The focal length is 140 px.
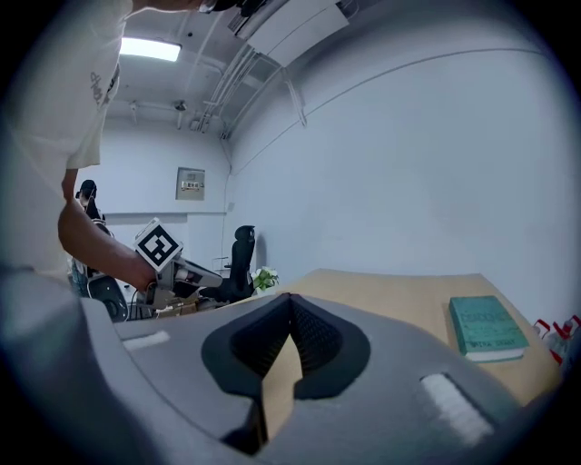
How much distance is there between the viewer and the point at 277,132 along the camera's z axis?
1.345 meters

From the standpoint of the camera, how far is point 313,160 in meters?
1.055

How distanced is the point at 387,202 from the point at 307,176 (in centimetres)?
65.7

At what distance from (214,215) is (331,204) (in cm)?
195.3

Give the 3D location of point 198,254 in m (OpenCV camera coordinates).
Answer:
(-1.473, 0.390, 1.946)

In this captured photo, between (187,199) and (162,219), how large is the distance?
488 mm

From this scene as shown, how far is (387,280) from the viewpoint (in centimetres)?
61.0

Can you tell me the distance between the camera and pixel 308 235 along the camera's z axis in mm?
1149

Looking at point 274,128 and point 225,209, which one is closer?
point 274,128

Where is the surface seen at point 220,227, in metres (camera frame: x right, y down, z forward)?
(-1.190, -0.050, 2.181)

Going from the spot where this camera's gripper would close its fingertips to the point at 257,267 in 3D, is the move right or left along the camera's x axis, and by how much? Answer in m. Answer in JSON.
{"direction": "left", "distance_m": 0.432}

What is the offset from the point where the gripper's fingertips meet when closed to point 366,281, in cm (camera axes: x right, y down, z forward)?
(40.9, 21.6, 54.5)

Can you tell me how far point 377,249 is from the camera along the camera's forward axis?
76.2 cm

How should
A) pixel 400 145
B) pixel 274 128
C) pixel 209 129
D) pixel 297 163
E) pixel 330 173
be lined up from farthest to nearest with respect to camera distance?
pixel 209 129
pixel 274 128
pixel 297 163
pixel 330 173
pixel 400 145

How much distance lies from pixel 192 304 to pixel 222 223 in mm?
1372

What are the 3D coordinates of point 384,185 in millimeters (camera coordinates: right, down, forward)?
(562, -267, 707)

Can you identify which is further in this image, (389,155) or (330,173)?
(330,173)

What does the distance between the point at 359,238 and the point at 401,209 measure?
12.26 inches

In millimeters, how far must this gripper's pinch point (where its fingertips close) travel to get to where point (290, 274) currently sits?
1286

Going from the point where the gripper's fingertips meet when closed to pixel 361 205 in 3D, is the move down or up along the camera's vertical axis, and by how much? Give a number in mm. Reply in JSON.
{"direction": "up", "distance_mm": 212}

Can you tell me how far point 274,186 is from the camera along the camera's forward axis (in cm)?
142.0

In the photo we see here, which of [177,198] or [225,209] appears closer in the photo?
[177,198]

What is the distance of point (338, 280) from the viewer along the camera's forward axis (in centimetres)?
73.3

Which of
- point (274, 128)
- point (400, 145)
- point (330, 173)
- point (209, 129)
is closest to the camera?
point (400, 145)

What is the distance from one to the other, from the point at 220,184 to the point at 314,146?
1829 millimetres

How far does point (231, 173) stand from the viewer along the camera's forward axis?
7.354ft

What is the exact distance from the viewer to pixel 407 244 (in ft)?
2.082
